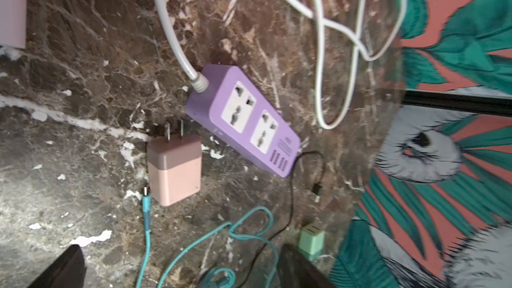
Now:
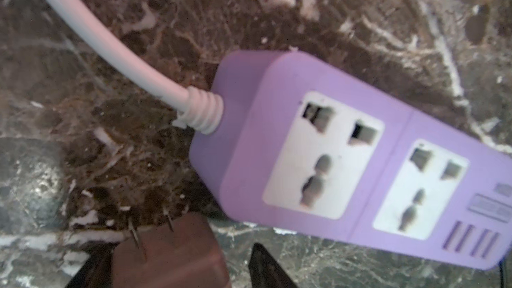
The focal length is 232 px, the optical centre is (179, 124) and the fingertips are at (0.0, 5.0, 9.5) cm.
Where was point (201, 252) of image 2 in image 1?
[194, 140]
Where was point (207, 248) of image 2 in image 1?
[195, 139]
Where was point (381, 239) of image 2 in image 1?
[252, 148]
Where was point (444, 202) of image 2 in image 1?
[271, 138]
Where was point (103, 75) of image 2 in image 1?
[163, 58]
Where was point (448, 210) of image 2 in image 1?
[272, 143]
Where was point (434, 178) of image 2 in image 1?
[268, 127]
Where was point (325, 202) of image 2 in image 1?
[237, 125]
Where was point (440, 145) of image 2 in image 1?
[270, 114]
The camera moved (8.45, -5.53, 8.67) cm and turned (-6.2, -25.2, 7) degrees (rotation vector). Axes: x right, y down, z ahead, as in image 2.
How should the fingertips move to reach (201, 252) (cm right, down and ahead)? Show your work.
Same point in image 1: (194, 140)
Lens distortion: small
Without the rotation = (194, 140) rotated by (6.2, 25.2, -7) degrees = (307, 106)
Disparity in y = 106 - 252 = -146 px
Pixels from centre = 106 - 124 = -18 px
Depth = (focal length * move down - pixels from centre * move ahead) / disparity = (232 * (-5.53) - (-18) * 8.67) / (-146) = (-1282.96 - (-156.06)) / (-146) = -1126.9 / (-146) = 7.7 cm
Right of the camera ≈ 0.7 cm
Down from the camera ≈ 4.0 cm
From the fingertips = (right, down, depth) - fingertips = (0.7, 4.0, 7.7) - (0.0, 5.0, 9.5) = (0.7, -1.0, -1.8) cm
If I closed now, would that point be between the fingertips? no
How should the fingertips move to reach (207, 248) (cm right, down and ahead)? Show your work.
Same point in image 1: (195, 139)
Lens distortion: small
Without the rotation = (195, 139) rotated by (6.2, 25.2, -7) degrees = (309, 105)
Disparity in y = 105 - 248 = -143 px
Pixels from centre = 105 - 124 = -19 px
Depth = (focal length * move down - pixels from centre * move ahead) / disparity = (232 * (-5.53) - (-19) * 8.67) / (-143) = (-1282.96 - (-164.73)) / (-143) = -1118.23 / (-143) = 7.8 cm
Right of the camera ≈ 0.9 cm
Down from the camera ≈ 3.9 cm
From the fingertips = (right, down, depth) - fingertips = (0.9, 3.9, 7.8) - (0.0, 5.0, 9.5) = (0.9, -1.1, -1.7) cm
If I closed now, would that point be between the fingertips? maybe
